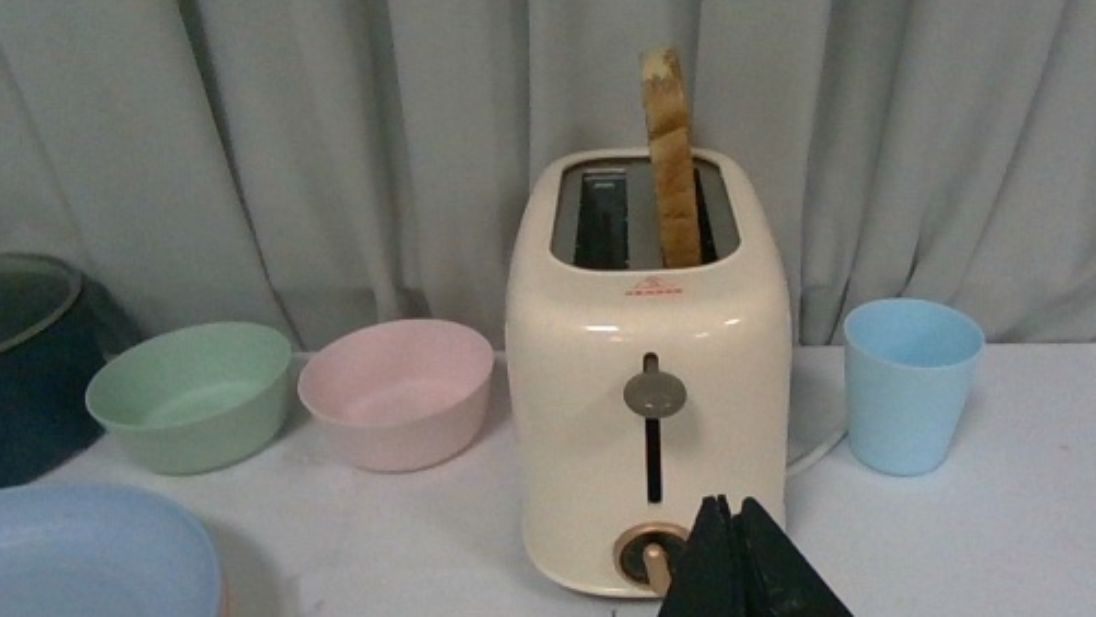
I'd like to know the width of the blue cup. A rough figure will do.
approximately 6cm
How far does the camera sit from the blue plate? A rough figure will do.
approximately 42cm
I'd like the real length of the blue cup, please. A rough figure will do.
approximately 10cm
